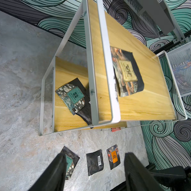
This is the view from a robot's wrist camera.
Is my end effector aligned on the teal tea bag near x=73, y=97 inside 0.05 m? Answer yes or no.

No.

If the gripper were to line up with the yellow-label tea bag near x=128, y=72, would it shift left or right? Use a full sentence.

To reach the yellow-label tea bag near x=128, y=72, the hand has to go right.

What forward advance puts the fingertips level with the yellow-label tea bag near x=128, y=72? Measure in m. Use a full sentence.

The remaining forward travel before the fingers are even with the yellow-label tea bag near x=128, y=72 is 0.122 m.

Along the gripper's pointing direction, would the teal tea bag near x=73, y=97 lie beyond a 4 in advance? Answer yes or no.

Yes.

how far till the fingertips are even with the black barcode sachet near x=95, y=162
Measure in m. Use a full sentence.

In the gripper's forward direction, the gap from the tips to the black barcode sachet near x=95, y=162 measures 0.240 m.

